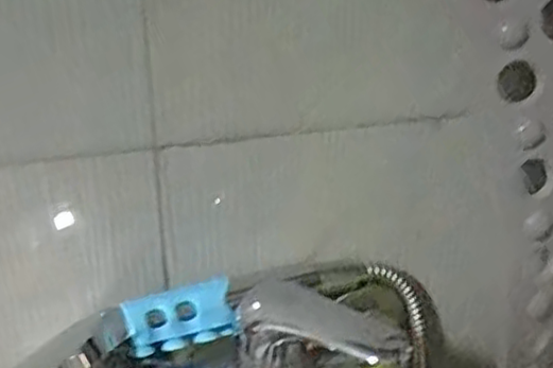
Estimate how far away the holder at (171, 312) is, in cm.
45.1
